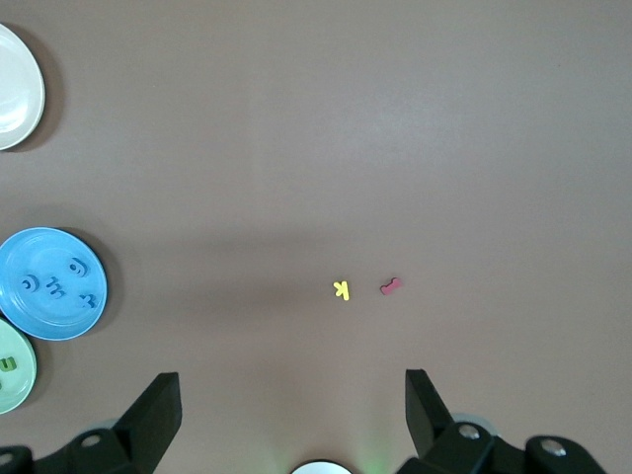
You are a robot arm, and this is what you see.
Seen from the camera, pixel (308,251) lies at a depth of 638 mm.
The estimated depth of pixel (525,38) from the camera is 565 mm.
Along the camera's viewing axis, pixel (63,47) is 601 mm out.
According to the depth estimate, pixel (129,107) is 612 mm from the camera.
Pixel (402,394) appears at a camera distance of 676 mm.
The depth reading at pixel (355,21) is 573 mm.
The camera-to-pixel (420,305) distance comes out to 646 mm.
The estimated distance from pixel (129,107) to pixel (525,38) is 622 mm.
